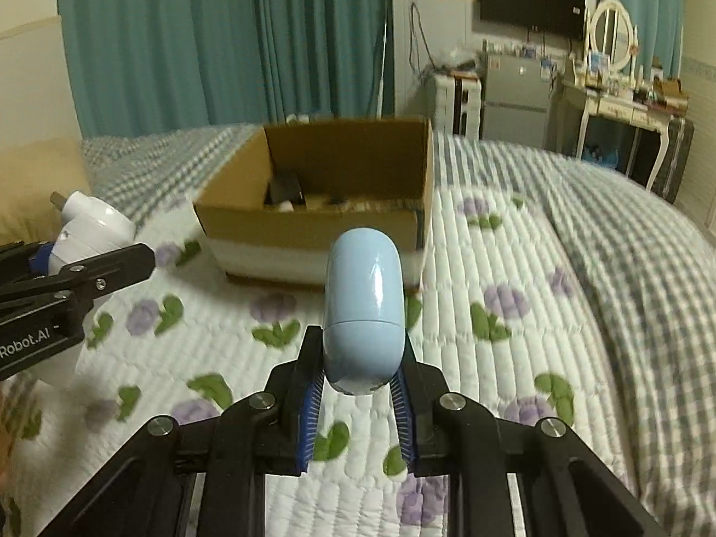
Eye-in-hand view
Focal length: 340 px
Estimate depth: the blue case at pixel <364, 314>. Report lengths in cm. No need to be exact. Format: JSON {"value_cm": 8}
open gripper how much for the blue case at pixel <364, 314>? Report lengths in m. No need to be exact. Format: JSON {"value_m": 0.02}
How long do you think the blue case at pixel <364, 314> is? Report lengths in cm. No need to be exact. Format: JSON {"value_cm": 5}
